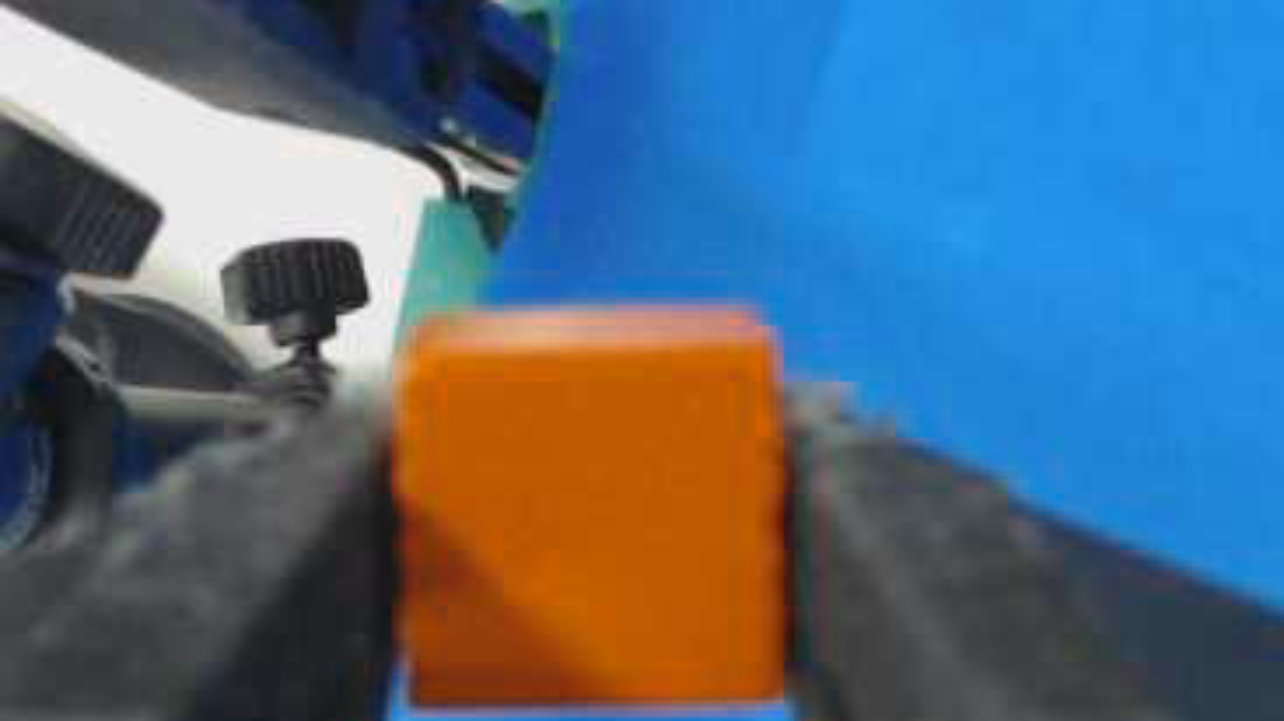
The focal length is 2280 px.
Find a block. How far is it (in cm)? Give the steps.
Location: (589, 509)
Edges: (400, 509), (781, 509)
Apparent size = 781 - 400 = 381 px
Actual size ≈ 2.2 cm
Depth = focal length * actual size / apparent size = 2280 * 2.2 / 381 = 13.2 cm
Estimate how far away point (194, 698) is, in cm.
9.8
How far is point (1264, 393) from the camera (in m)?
0.385
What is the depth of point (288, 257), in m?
0.438
